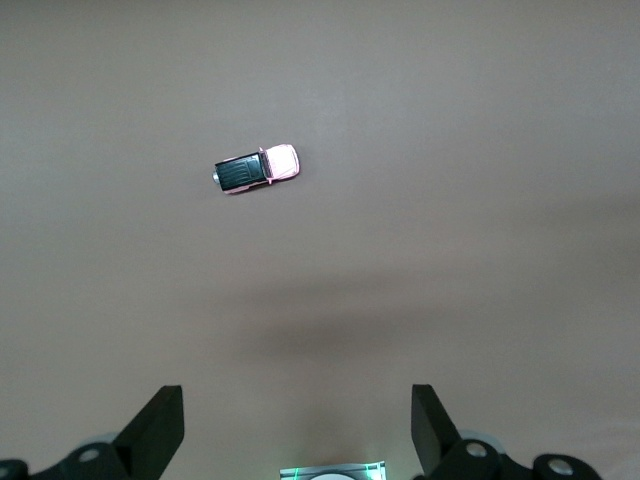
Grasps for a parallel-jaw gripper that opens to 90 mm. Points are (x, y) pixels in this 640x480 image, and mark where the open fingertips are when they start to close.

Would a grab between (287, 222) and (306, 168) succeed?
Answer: No

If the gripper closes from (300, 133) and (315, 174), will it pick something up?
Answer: No

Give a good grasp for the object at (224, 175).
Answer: [[251, 148], [264, 190]]

